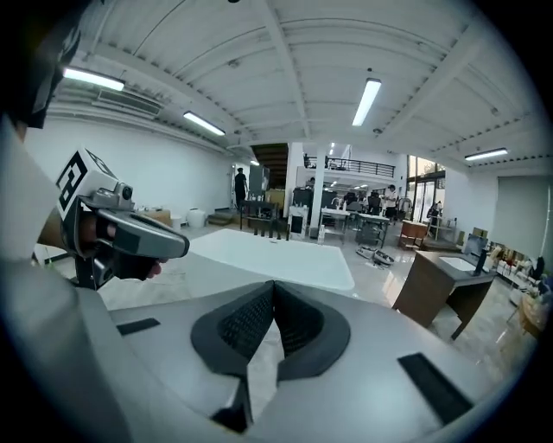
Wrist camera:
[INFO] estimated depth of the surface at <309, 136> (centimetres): 310
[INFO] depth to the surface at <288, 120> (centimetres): 241
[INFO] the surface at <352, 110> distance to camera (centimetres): 190
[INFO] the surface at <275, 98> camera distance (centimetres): 189
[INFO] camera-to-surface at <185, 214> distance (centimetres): 345
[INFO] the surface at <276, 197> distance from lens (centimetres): 389
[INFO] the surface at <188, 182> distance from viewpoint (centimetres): 342
